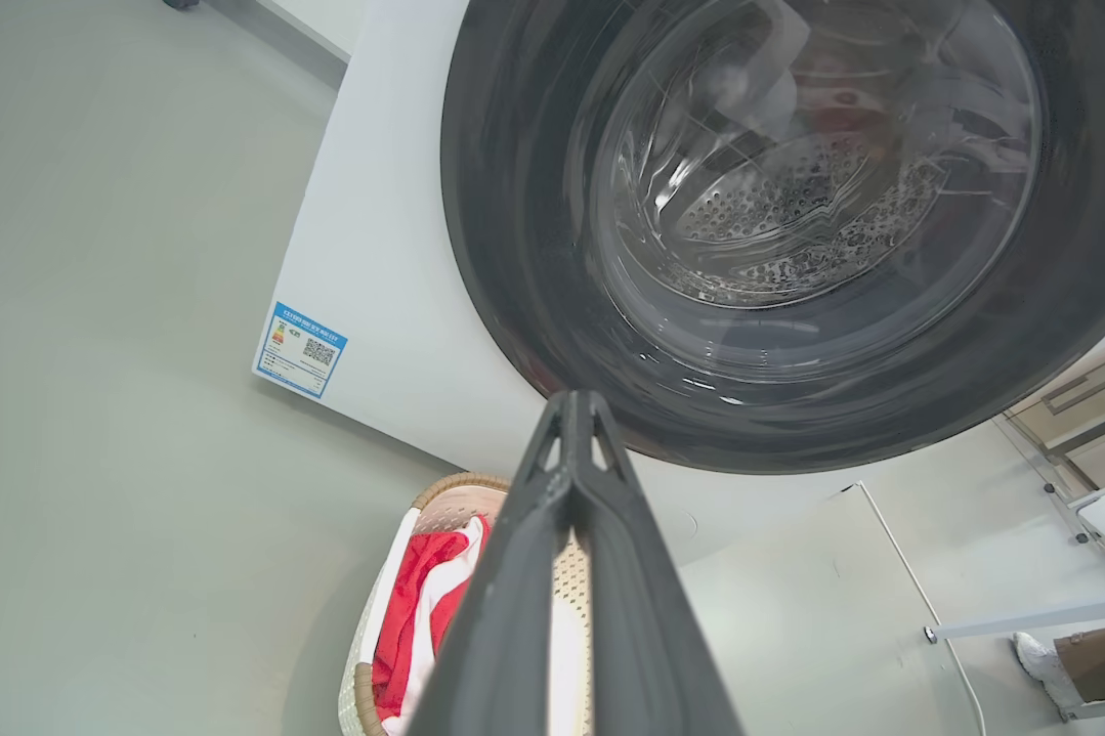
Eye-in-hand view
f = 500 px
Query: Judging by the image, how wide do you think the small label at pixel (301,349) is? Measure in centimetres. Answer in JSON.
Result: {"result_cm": 7.3}
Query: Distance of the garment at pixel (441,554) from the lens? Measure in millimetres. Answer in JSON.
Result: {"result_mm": 452}
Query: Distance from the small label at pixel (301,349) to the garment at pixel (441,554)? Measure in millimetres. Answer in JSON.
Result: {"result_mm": 252}
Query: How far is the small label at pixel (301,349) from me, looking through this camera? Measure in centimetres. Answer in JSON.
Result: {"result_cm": 50.4}
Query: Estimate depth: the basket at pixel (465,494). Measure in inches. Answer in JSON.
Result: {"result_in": 18.4}
